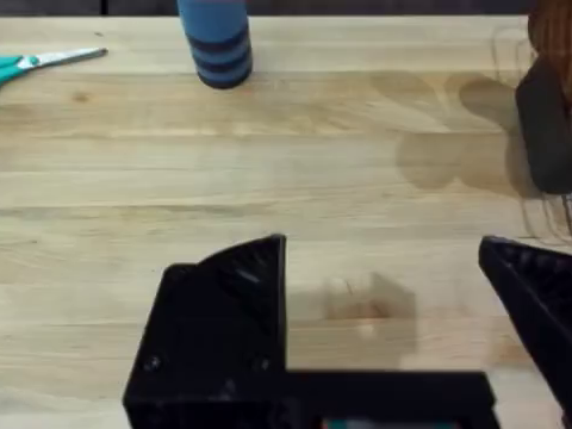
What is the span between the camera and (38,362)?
1.578ft

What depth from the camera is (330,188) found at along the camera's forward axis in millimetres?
539

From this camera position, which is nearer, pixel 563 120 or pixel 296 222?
pixel 563 120

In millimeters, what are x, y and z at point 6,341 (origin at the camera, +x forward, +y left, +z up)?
(487, 314, -143)

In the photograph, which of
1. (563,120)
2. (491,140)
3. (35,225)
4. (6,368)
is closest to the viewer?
(563,120)

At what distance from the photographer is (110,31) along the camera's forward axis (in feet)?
1.987

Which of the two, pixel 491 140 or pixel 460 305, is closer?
pixel 460 305

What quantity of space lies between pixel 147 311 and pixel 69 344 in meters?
0.092

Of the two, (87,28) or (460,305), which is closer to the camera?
(460,305)

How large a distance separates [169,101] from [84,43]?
15.4 cm

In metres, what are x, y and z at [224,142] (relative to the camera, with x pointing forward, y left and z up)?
(0.556, 0.078, 0.092)

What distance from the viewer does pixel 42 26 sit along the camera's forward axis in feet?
1.991

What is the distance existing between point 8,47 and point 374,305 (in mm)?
594

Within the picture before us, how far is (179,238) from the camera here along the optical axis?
52.0cm

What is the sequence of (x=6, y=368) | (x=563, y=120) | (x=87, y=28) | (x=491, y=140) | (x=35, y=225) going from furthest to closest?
1. (x=87, y=28)
2. (x=491, y=140)
3. (x=35, y=225)
4. (x=6, y=368)
5. (x=563, y=120)

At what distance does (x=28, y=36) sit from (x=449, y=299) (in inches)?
25.76

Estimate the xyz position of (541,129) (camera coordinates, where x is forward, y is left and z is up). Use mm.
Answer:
(476, -280, 93)

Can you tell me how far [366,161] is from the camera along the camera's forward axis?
0.549m

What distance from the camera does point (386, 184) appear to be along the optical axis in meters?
0.541

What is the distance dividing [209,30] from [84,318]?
0.352 m

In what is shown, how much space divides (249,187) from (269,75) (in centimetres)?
16.2

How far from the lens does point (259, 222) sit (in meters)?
0.526

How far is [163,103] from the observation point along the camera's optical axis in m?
0.572
